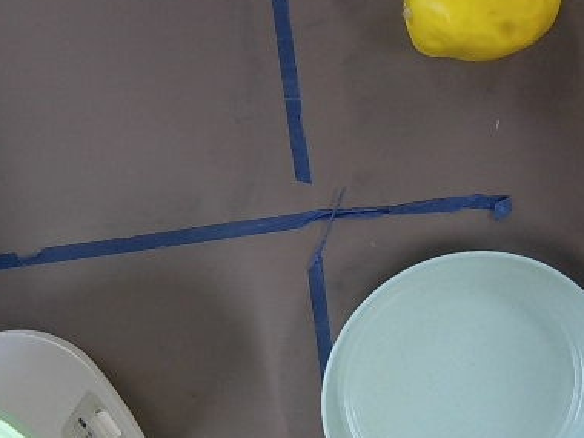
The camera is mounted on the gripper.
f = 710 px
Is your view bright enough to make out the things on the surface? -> Yes, the lighting is good enough to see the objects and their colours clearly.
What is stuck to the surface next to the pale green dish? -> Strips of blue tape
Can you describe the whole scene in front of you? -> I'm looking down at a brownish-grey surface marked with strips of blue tape, some of them twisted or peeling. A yellow object is at the top right, a pale green round dish is at the bottom right, and part of a white rounded device is at the bottom left.
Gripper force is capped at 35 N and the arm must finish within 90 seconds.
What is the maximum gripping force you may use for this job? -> The gripping force is capped at 35 N.
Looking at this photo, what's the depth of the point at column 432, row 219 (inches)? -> ~18.4 inches
